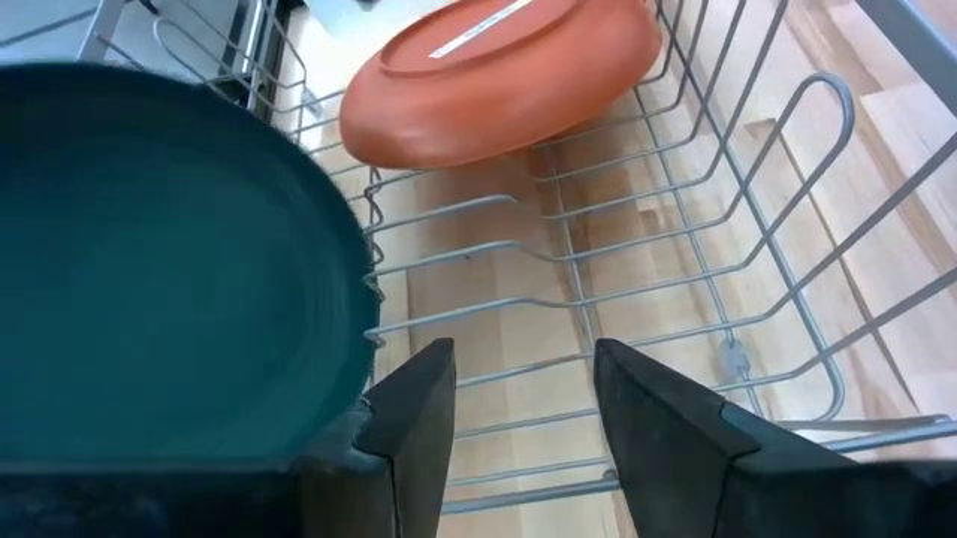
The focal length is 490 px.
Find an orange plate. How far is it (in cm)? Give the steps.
Location: (503, 69)
Edges: (342, 112), (658, 33)
Size in pixels = √((658 − 342)² + (112 − 33)²) = 326 px
Physical size ≈ 15.9 cm
Distance from the camera = focal length × physical size ÷ size in pixels = 490 × 15.9 ÷ 326 = 23.9 cm
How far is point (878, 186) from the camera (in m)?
0.24
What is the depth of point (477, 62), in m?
0.23
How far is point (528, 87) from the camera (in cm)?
22.2
